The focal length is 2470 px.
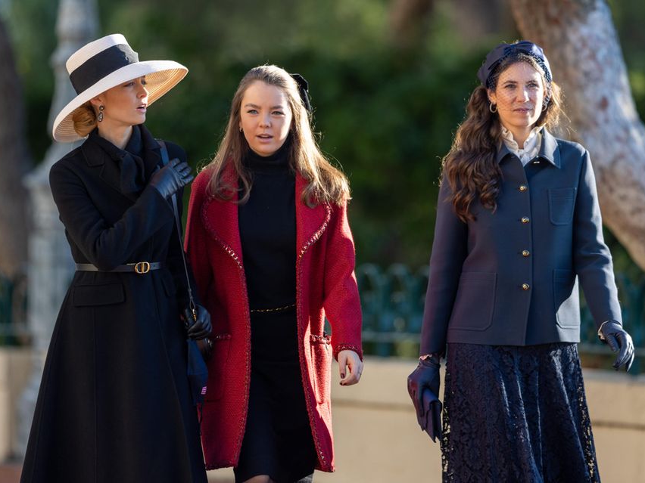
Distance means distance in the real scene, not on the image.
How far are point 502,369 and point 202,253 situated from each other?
5.06ft

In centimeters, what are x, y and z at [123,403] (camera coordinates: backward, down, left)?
(-812, 53, 65)

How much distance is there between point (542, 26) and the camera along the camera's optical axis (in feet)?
39.2

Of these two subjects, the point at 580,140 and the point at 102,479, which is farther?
the point at 580,140

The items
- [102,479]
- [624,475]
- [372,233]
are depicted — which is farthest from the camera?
[372,233]

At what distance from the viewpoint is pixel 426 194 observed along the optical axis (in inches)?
761

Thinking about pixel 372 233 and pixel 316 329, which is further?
pixel 372 233

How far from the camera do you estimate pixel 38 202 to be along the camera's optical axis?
57.0 feet

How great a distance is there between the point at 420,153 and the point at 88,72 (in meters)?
10.7

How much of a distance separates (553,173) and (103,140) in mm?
1536

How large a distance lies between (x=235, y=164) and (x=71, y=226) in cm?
95

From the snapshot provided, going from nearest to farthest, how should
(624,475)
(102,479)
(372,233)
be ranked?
(102,479)
(624,475)
(372,233)

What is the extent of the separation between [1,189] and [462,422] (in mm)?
13532

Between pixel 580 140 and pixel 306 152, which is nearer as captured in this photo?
pixel 306 152

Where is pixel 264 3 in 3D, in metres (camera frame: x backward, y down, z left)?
(-35.13, -3.40, 0.83)

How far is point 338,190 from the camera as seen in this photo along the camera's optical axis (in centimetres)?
902

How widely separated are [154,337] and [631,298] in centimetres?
403

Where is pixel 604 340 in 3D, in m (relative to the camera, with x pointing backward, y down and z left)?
(-7.89, 0.32, -0.90)

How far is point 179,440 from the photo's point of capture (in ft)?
26.8

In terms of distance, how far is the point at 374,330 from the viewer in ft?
47.5

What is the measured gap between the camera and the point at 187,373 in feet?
27.4

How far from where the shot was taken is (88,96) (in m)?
8.35

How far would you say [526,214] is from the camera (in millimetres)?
8006
